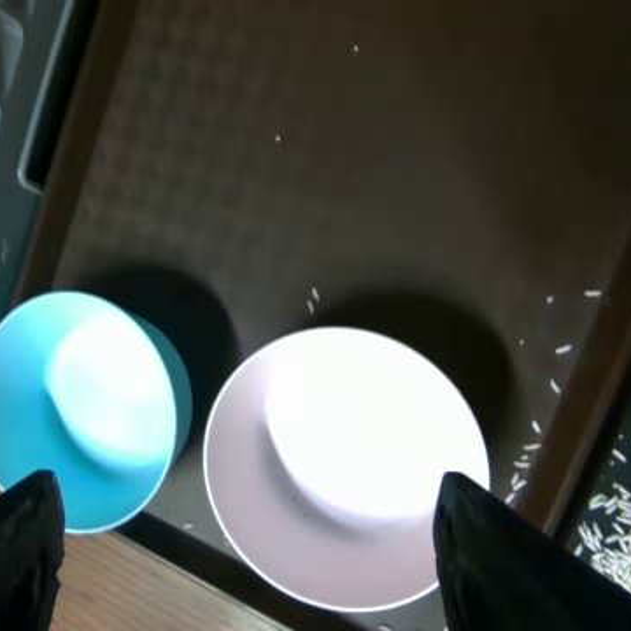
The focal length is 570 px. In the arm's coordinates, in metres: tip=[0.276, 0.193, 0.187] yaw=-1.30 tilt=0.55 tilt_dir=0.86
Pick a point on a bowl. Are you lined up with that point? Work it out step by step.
Bowl: at (81, 400)
Where the gripper would land: (367, 395)
Offset right in the image: about -0.164 m
Offset up in the image: about -0.012 m
Image right, in the arm's axes = (cos(yaw), sin(yaw)) = (cos(-1.30), sin(-1.30)) = (0.267, -0.964)
Image up, in the arm's axes = (-sin(yaw), cos(yaw)) = (0.964, 0.267)
Move = offset right * image right + offset up * image up = -0.164 * (0.267, -0.964) + (-0.012) * (0.964, 0.267) = (-0.055, 0.155) m
Goal = tip + move = (0.276, 0.193) + (-0.055, 0.155) = (0.221, 0.348) m
Distance to move = sqrt((-0.055)^2 + 0.155^2) = 0.164 m
Lined up (within 0.02 m)? 0.164 >= 0.02, so no
